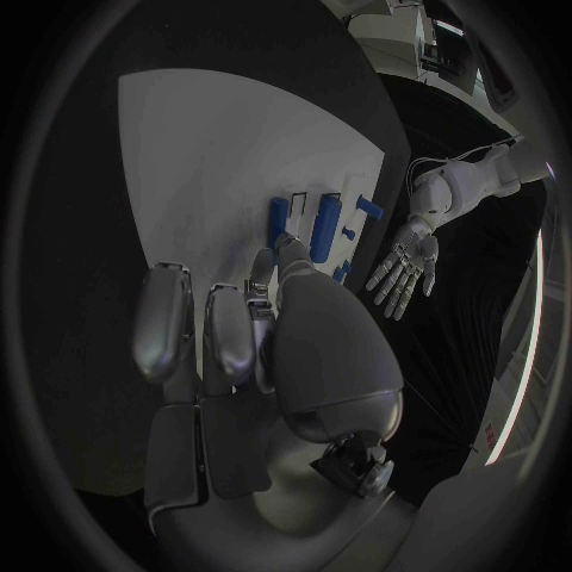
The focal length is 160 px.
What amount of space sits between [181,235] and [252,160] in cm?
7.0

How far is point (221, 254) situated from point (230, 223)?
0.023 meters

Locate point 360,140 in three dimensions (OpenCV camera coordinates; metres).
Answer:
(0.119, -0.179, 0.191)

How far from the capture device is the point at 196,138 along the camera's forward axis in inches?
2.94

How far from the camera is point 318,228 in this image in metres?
0.167

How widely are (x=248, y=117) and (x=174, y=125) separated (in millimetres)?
52

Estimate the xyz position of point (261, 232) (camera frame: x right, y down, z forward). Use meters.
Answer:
(-0.020, -0.040, 0.150)

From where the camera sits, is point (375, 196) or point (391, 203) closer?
point (375, 196)

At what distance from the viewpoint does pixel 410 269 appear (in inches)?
11.45

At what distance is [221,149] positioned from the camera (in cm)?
8.9

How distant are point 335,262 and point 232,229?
24.3 centimetres

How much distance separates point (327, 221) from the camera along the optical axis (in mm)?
158

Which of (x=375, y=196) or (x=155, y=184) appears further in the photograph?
(x=375, y=196)

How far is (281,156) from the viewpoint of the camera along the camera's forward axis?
0.410 feet

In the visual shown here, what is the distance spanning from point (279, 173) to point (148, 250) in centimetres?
11.7

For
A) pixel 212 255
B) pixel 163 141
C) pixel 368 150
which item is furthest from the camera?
pixel 368 150

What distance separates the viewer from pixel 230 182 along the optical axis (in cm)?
10.7

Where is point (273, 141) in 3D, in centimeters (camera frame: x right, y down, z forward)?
(-0.8, -9.5, 11.2)

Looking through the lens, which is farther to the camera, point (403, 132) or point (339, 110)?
point (403, 132)

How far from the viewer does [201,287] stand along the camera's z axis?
0.425 feet

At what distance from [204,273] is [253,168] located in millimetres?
80

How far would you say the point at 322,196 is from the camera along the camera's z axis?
18.2 centimetres

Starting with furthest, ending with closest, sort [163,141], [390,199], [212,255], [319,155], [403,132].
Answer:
[390,199], [403,132], [319,155], [212,255], [163,141]
